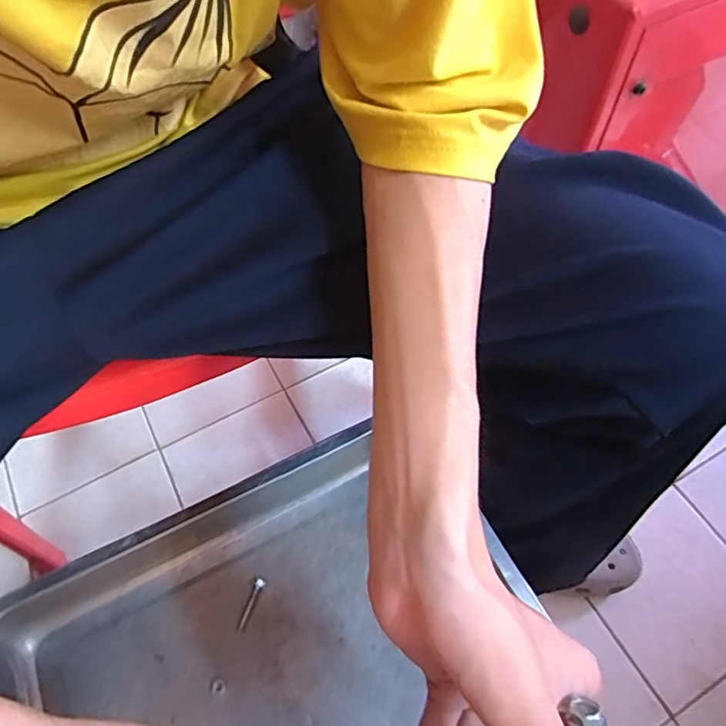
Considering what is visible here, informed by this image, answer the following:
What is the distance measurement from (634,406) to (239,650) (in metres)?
0.350

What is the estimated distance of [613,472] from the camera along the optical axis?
34.7 centimetres

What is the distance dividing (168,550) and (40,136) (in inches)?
13.30

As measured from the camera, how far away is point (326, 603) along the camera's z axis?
1.498ft

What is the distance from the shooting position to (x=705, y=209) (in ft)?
0.937

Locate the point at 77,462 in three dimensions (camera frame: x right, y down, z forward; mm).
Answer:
(-416, 144, 805)

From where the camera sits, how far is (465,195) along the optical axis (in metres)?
0.270

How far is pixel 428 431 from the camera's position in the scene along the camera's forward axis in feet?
0.768

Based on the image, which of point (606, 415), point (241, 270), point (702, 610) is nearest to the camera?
point (606, 415)

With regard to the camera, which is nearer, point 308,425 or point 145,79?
point 145,79

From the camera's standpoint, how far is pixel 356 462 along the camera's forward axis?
0.503 meters

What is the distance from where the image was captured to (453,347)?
24.7cm

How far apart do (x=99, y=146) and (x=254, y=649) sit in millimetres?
386

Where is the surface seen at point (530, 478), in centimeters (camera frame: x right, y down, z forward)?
(11.7, 8.1, 38.7)

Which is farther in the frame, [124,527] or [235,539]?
[124,527]

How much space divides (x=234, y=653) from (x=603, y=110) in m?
0.562

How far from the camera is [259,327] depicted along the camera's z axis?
0.333 m

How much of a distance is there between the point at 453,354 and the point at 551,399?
0.090 m

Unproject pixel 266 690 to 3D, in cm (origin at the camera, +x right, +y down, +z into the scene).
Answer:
(-7.4, 25.1, 42.2)

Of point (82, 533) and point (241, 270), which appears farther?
point (82, 533)

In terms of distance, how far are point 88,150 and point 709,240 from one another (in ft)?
1.202

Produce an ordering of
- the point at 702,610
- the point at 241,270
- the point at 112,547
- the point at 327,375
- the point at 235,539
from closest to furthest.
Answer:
the point at 241,270
the point at 112,547
the point at 235,539
the point at 702,610
the point at 327,375

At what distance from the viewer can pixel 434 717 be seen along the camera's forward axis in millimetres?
252
